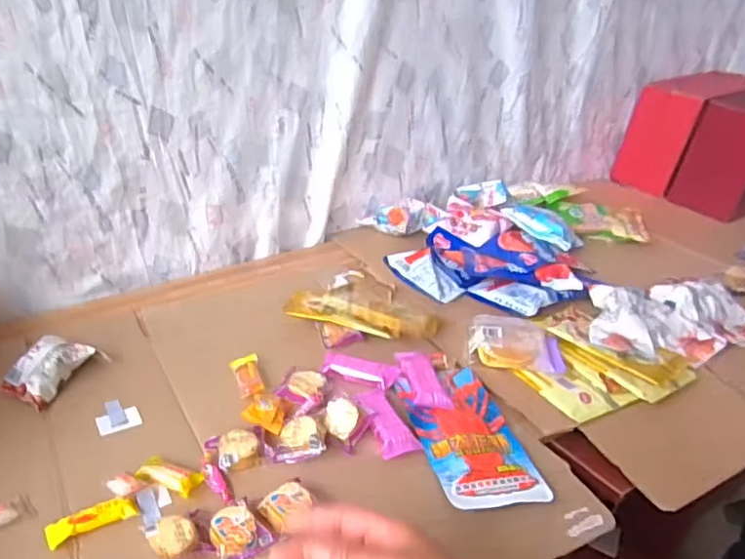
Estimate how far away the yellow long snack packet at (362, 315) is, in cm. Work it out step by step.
Endpoints: (288, 302), (437, 330)
Physical size ≈ 19.8 cm
Size in pixels = sqrt((437 - 288)^2 + (330 - 302)^2) = 152 px
Focal length ≈ 580 px
Depth = focal length * physical size / size in pixels = 580 * 19.8 / 152 = 75.6 cm
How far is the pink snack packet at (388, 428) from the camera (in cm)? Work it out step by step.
Endpoints: (372, 387), (403, 456)
Physical size ≈ 8.0 cm
Size in pixels = sqrt((403 - 372)^2 + (456 - 387)^2) = 76 px
Depth = focal length * physical size / size in pixels = 580 * 8.0 / 76 = 61.1 cm
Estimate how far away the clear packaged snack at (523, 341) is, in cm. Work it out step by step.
Endpoints: (467, 339), (560, 350)
Physical size ≈ 11.6 cm
Size in pixels = sqrt((560 - 467)^2 + (350 - 339)^2) = 94 px
Depth = focal length * physical size / size in pixels = 580 * 11.6 / 94 = 71.6 cm
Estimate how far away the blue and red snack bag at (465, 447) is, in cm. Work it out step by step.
Endpoints: (396, 384), (553, 500)
Physical size ≈ 20.6 cm
Size in pixels = sqrt((553 - 396)^2 + (500 - 384)^2) = 195 px
Depth = focal length * physical size / size in pixels = 580 * 20.6 / 195 = 61.3 cm
